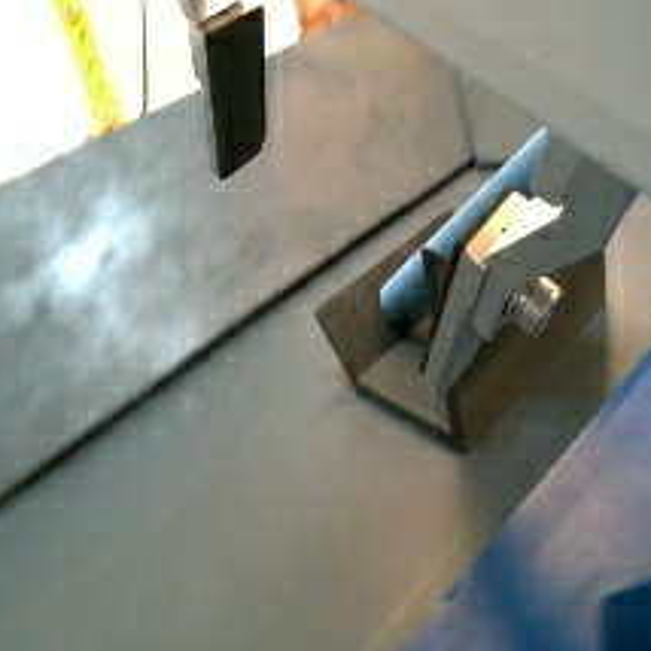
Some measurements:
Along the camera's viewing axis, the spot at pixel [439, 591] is 6.7 inches out.
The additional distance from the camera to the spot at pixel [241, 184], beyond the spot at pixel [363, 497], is 8.9 inches.
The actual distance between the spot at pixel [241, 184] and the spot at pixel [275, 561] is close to 11.9 inches.
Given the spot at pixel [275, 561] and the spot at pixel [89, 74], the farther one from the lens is the spot at pixel [89, 74].
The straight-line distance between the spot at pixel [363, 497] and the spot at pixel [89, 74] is 17.5 inches.
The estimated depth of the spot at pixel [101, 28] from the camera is 19.7 inches.
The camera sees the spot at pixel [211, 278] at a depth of 15.7 inches.
